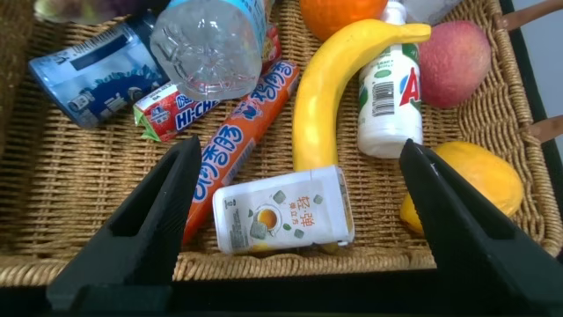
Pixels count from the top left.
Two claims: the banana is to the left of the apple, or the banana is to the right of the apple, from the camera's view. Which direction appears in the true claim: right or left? Left
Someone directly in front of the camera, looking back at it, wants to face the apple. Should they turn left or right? Left
